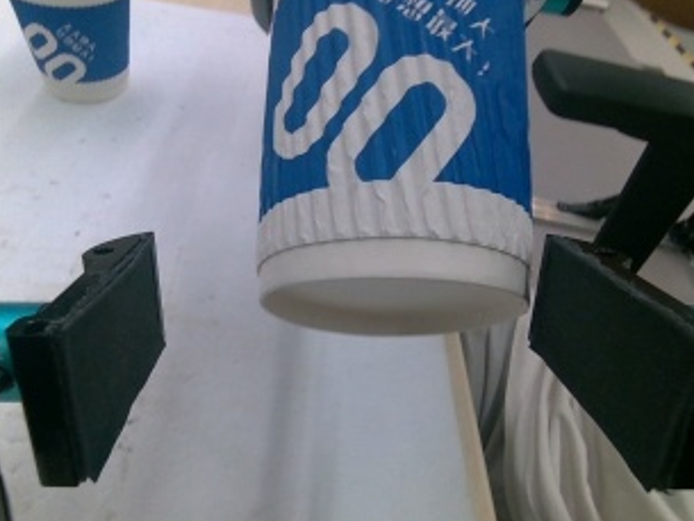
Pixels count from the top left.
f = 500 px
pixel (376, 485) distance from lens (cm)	20.6
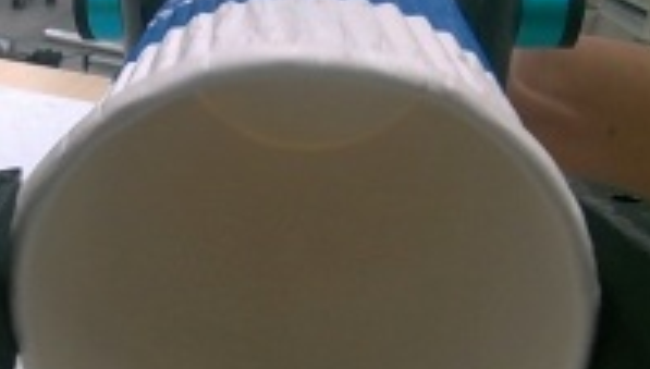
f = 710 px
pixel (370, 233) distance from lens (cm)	8.5
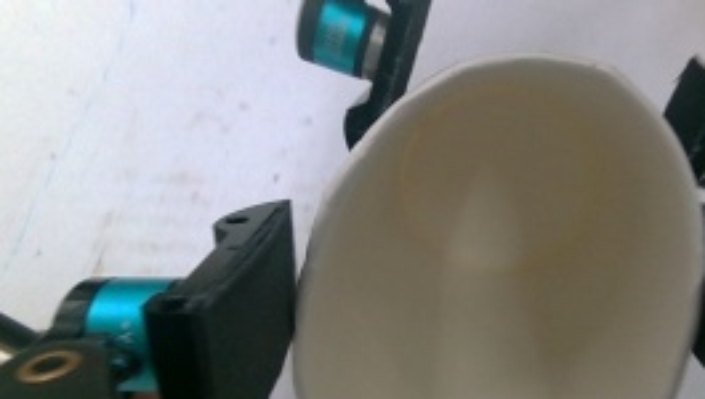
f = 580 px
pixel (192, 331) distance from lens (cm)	7.1
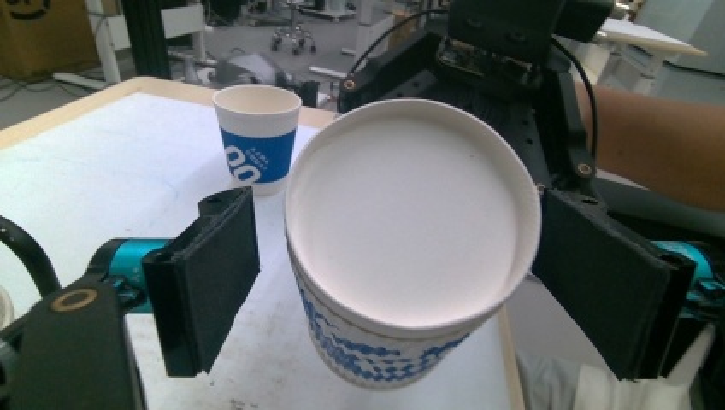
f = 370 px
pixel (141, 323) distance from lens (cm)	24.4
